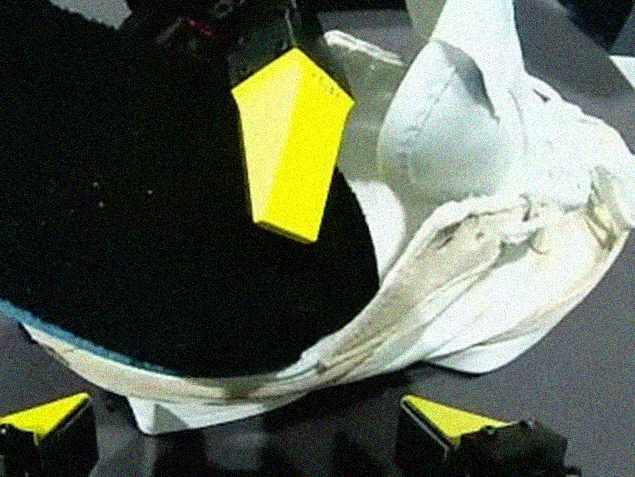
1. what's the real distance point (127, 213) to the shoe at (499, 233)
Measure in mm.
Approximately 93 millimeters
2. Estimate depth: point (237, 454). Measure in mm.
Approximately 162 millimeters
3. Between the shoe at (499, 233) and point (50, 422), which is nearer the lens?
Point (50, 422)
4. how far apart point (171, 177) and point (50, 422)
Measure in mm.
Approximately 62 millimeters
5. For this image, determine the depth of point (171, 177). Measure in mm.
Approximately 72 millimeters
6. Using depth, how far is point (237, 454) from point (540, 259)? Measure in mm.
Approximately 148 millimeters
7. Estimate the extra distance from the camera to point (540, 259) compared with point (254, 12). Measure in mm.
Approximately 43 millimeters
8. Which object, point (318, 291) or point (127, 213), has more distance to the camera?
Point (318, 291)
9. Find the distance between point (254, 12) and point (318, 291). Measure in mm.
Approximately 77 millimeters
